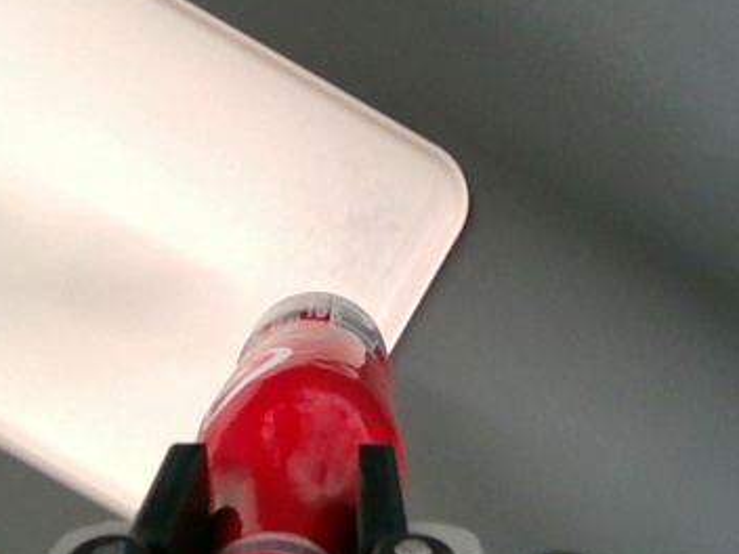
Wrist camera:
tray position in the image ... (x=17, y=254)
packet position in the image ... can't see any packet
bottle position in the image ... (x=294, y=464)
